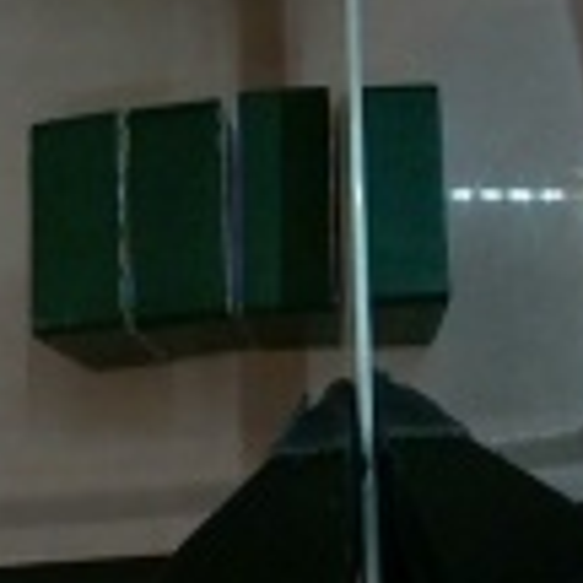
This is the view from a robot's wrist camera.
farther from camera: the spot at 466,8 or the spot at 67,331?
the spot at 466,8
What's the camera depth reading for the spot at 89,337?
0.195 m
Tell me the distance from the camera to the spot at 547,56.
0.228 m
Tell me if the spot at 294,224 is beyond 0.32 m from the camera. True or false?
false
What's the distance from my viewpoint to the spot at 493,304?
0.214 m
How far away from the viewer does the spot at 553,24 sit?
0.230 m
